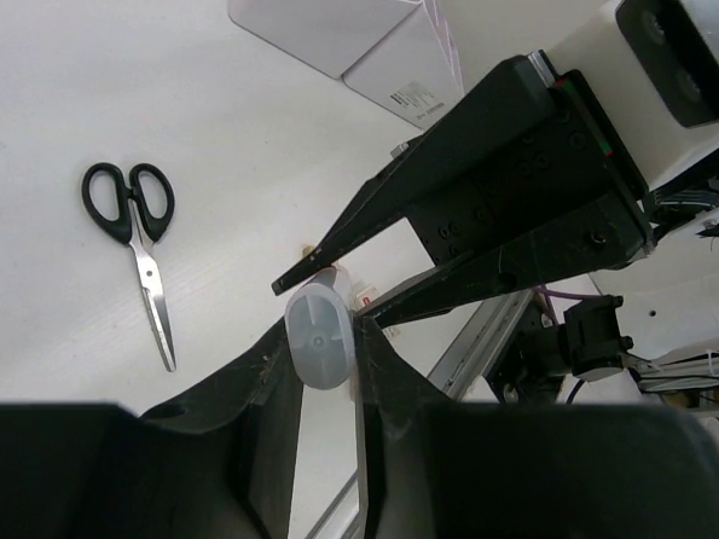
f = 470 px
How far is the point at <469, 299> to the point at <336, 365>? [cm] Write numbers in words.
nine centimetres
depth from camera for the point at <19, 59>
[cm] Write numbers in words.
thirty-two centimetres
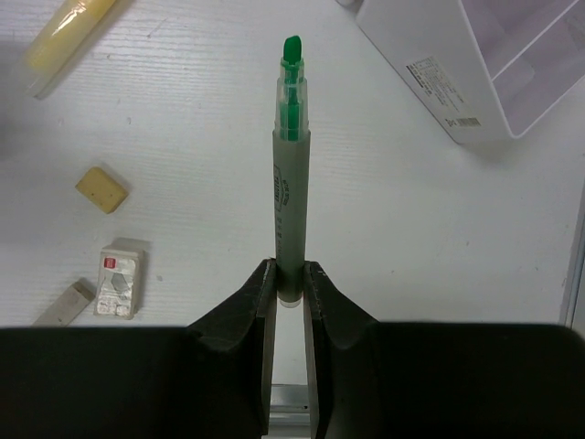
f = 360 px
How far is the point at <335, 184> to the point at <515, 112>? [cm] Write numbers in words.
fourteen centimetres
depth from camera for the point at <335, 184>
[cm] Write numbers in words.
thirty centimetres
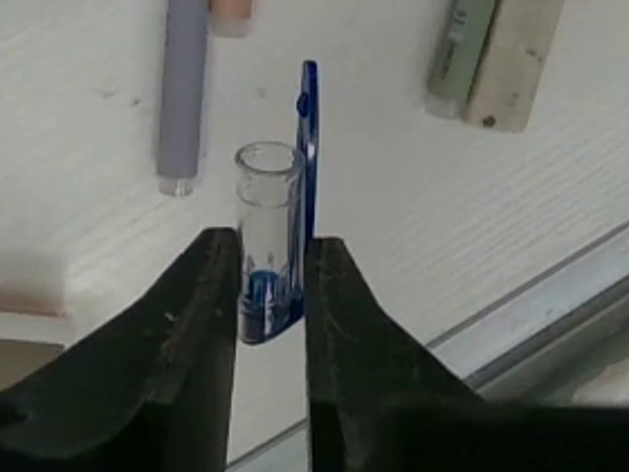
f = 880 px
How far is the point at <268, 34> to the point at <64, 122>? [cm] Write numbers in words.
six centimetres
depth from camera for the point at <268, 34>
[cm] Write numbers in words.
twenty-four centimetres
